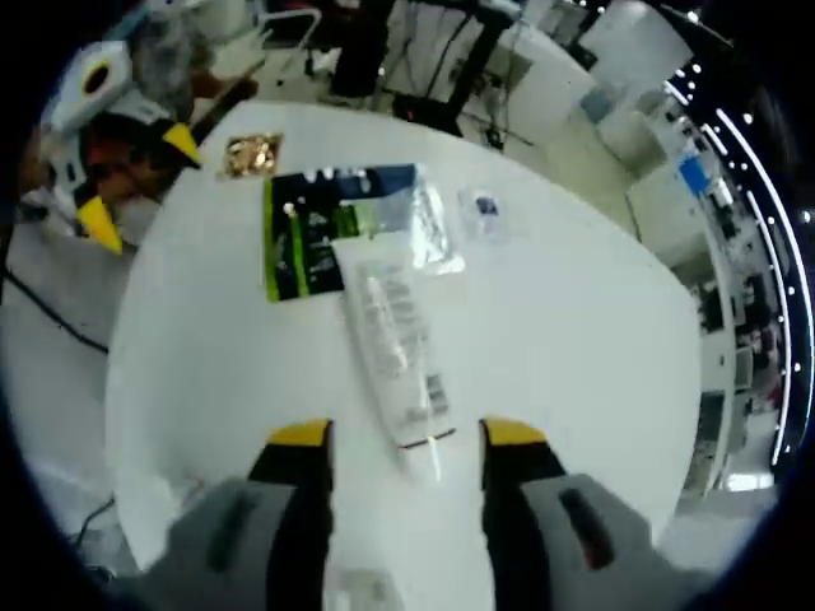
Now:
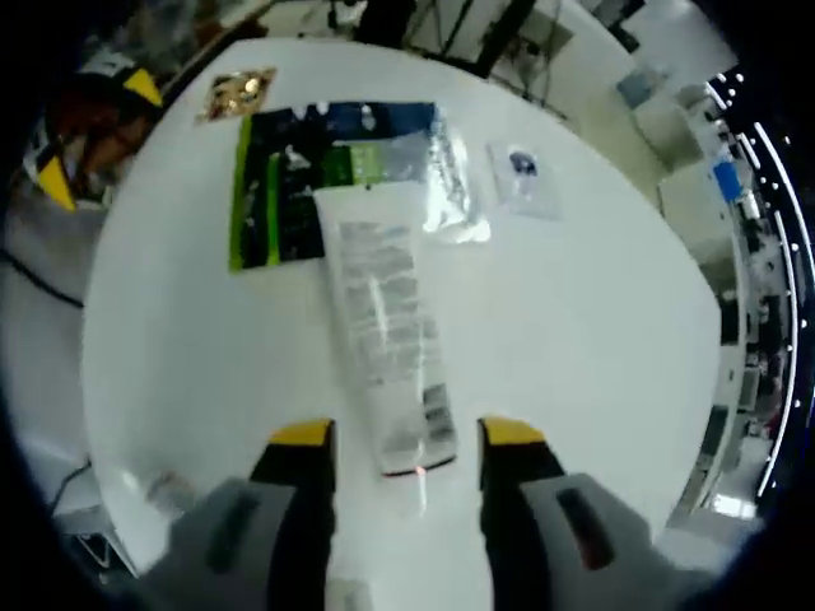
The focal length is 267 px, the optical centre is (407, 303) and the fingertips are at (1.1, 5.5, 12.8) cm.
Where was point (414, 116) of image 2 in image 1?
[399, 177]
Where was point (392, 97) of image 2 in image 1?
[381, 160]
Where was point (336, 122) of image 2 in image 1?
[341, 186]
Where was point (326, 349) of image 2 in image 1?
[350, 358]
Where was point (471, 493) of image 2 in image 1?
[473, 492]
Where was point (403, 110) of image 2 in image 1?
[390, 173]
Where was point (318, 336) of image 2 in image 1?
[342, 351]
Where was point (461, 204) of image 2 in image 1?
[440, 244]
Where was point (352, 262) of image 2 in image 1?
[366, 293]
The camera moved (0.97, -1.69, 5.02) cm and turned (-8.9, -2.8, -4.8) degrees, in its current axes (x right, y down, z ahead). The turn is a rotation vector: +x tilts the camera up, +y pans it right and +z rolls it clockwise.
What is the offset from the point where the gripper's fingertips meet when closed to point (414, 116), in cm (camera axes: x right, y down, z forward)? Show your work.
Same point in image 1: (399, 177)
Lens distortion: significant, but it mostly cancels in the depth
Without the rotation = (399, 177) rotated by (8.9, 2.8, 4.8) degrees = (425, 122)
Shift in x = 425 − 414 = 11 px
Pixels from centre = 425 − 407 = 18 px
Depth = (focal length × move right − pixels from centre × move ahead) ÷ shift = (267 × 0.97 − 18 × 5.02) ÷ 11 = (258.99 − 90.36) ÷ 11 = 168.63 ÷ 11 = 15.3 cm
Right of the camera ≈ 0.5 cm
Down from the camera ≈ -13.1 cm
From the fingertips = (right, down, depth) − fingertips = (0.5, -13.1, 15.3) − (1.1, 5.5, 12.8) = (-0.6, -18.6, 2.5) cm
If I closed now, would that point be between the fingertips? no
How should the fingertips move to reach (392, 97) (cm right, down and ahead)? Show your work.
Same point in image 1: (381, 160)
Lens distortion: too large to triangulate
Depth by eye ≈ 15.8 cm
Right of the camera ≈ -1.1 cm
Down from the camera ≈ -15.7 cm
From the fingertips = (right, down, depth) − fingertips = (-1.1, -15.7, 15.8) − (1.1, 5.5, 12.8) = (-2.2, -21.2, 3.0) cm
If I closed now, would that point be between the fingertips? no
